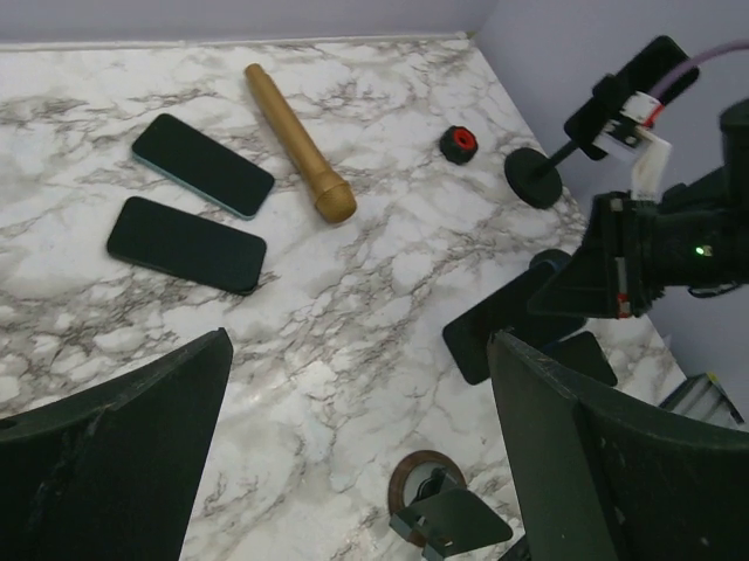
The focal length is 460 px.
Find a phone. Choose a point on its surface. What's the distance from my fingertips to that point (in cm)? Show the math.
Where the fingertips would meet: at (358, 344), depth ≈ 14.9 cm
Phone: at (170, 146), depth ≈ 50.0 cm
Forward = object depth - fingertip depth = 50.0 - 14.9 = 35.1 cm
Right of the fingertips ≈ -22.2 cm
Down from the fingertips ≈ -17.2 cm
Straight-line distance = √(forward² + right² + down²) = √(35.1² + (-22.2)² + (-17.2)²) = 45.0 cm
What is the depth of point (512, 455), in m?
0.124
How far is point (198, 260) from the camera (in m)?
0.467
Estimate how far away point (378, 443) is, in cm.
48.0
